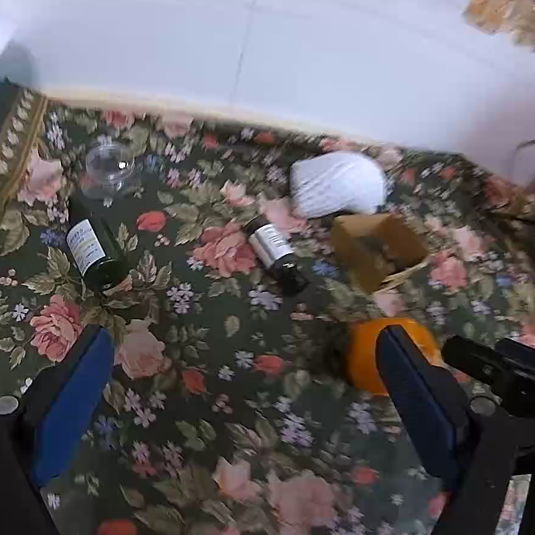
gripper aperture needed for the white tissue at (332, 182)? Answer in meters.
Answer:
0.06 m.
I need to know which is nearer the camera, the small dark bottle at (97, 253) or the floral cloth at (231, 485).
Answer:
The floral cloth.
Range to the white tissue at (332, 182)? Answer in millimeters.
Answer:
348 mm.
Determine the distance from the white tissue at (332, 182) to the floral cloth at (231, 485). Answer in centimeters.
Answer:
28 cm.
